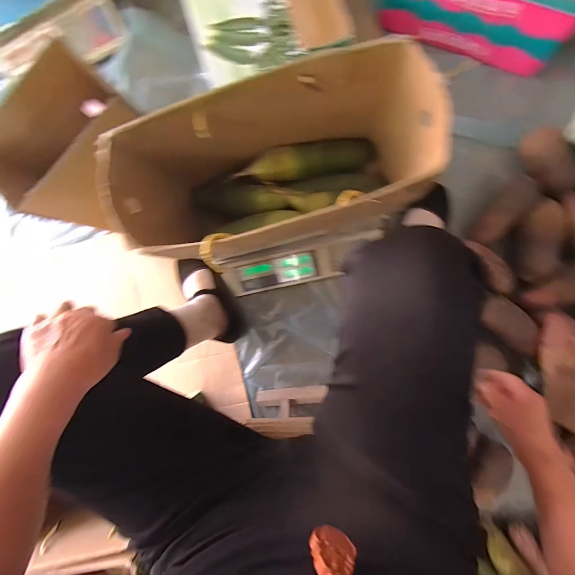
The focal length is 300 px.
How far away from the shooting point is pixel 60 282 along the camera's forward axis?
3.201 feet

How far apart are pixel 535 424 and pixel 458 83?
651 millimetres

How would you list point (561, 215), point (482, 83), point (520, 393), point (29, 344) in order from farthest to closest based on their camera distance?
1. point (482, 83)
2. point (561, 215)
3. point (520, 393)
4. point (29, 344)

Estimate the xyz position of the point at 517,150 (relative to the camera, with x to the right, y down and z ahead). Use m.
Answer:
(0.463, -0.276, 0.608)

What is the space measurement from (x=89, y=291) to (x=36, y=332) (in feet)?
2.585

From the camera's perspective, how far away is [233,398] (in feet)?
2.306

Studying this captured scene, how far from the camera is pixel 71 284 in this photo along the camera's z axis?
3.185 ft

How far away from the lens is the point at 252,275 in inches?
25.78

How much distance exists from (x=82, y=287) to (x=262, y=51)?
87.2 cm

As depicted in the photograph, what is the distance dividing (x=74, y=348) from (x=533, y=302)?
30.20 inches

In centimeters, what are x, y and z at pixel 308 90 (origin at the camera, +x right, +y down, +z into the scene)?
(2.5, -23.3, 35.7)

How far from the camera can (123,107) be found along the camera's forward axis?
0.512 m

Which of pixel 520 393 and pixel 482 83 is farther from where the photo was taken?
pixel 482 83

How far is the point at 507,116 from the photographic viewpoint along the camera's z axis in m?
0.608

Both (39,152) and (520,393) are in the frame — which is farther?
(39,152)

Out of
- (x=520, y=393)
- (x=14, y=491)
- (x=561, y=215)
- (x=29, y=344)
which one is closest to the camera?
(x=14, y=491)

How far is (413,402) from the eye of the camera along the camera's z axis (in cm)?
27.9

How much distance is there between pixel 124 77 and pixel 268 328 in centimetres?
66.1

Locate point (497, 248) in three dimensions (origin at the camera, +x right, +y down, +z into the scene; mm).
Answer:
(429, -80, 617)

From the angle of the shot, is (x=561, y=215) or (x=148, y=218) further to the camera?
(x=561, y=215)

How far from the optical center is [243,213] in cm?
63.5

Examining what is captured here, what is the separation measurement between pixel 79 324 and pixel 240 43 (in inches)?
22.21

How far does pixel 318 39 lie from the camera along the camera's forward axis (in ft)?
1.740
